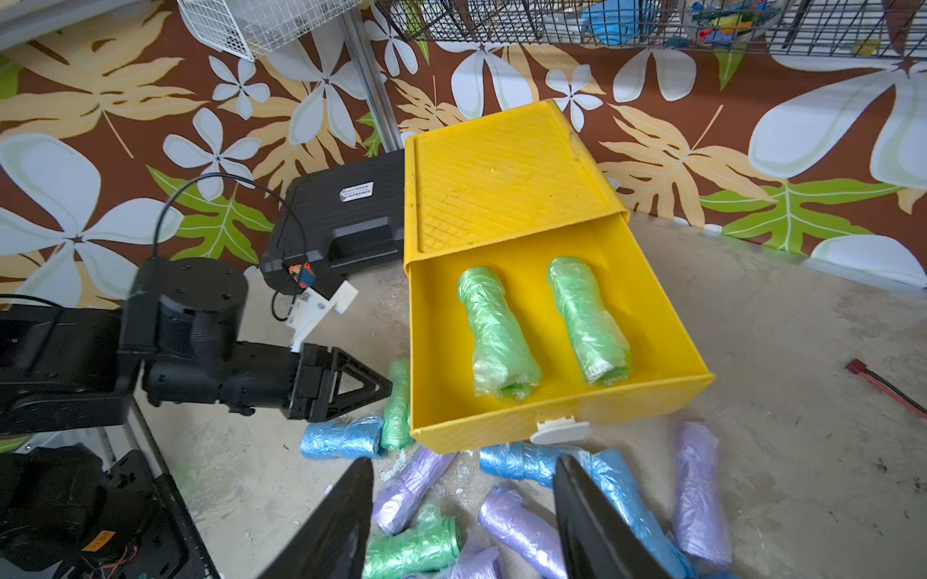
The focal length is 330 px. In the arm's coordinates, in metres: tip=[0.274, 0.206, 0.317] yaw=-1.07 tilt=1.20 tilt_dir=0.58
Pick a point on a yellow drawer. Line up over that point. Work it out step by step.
Yellow drawer: pixel (500, 425)
Going straight down, the gripper lands at: (521, 559)
Offset right in the image ≈ 0.002 m
Offset up in the image ≈ 0.052 m
Image right, in the arm's axes = (cos(yaw), sin(yaw)) = (cos(-1.07), sin(-1.07)) = (0.480, -0.877)
Image up, in the arm's axes = (-sin(yaw), cos(yaw)) = (0.877, 0.480)
Move = offset right × image right + offset up × image up = 0.002 × (0.480, -0.877) + 0.052 × (0.877, 0.480) = (0.047, 0.023) m
Goal = tip + move = (0.274, 0.206) + (0.047, 0.023) = (0.321, 0.229) m
Length of the move = √(0.047² + 0.023²) = 0.052 m
Lined up before moving (within 0.02 m)? 0.052 ≥ 0.02, so no
